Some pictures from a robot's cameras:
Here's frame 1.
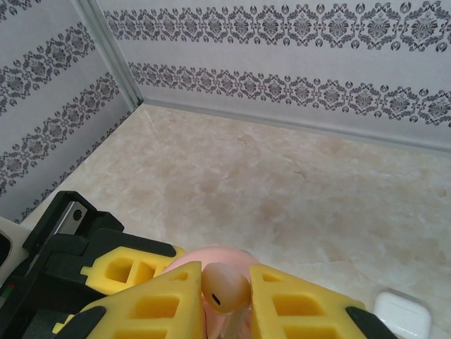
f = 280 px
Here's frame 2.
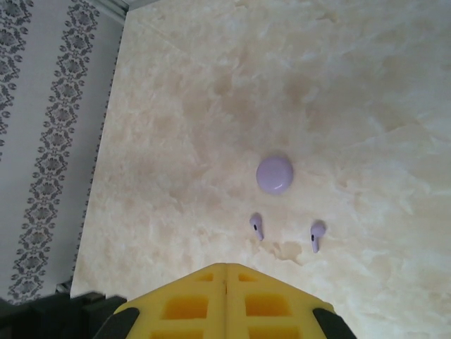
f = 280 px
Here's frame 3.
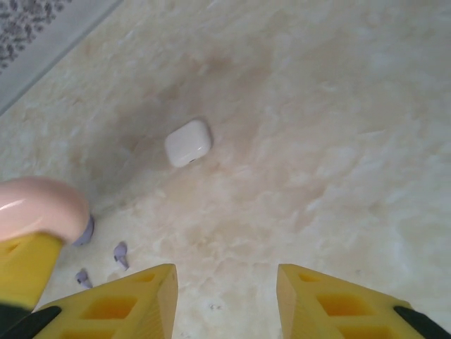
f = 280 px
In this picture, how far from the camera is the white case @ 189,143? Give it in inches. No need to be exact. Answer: The depth is 13 inches.
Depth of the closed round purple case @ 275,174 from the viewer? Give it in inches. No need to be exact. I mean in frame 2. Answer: Roughly 14 inches from the viewpoint.
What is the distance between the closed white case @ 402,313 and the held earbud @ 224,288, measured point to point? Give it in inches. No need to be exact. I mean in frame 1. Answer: The distance is about 14 inches.
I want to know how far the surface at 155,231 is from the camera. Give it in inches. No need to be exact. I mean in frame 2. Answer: Looks like 20 inches.
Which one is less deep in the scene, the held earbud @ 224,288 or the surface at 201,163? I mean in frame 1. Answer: That's the held earbud @ 224,288.
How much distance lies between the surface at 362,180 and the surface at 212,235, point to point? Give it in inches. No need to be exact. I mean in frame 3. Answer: About 7 inches apart.
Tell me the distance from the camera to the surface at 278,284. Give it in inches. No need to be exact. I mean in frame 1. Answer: Approximately 3 inches.
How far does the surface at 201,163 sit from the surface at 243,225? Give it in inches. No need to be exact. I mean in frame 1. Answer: About 7 inches.
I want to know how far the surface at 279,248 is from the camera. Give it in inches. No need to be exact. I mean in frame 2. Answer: That's 14 inches.
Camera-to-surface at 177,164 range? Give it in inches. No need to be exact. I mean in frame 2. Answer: I'd say 20 inches.
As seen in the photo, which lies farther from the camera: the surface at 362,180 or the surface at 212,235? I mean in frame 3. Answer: The farther one is the surface at 212,235.
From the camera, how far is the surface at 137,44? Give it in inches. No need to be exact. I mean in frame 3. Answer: About 17 inches.
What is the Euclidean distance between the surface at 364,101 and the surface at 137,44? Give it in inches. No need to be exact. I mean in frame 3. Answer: It's about 13 inches.
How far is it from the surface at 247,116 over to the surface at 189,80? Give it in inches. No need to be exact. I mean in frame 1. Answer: ~7 inches
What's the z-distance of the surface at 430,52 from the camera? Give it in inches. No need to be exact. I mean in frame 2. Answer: Around 11 inches.
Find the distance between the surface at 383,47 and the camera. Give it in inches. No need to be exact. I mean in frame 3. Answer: Somewhere near 10 inches.
